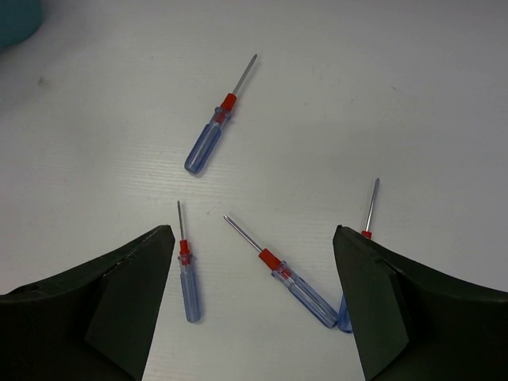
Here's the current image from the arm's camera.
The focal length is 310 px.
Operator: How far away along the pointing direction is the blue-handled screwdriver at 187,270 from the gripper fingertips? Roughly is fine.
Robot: About 7 centimeters, forward only.
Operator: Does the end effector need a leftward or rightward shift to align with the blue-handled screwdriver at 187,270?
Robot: Left, I think.
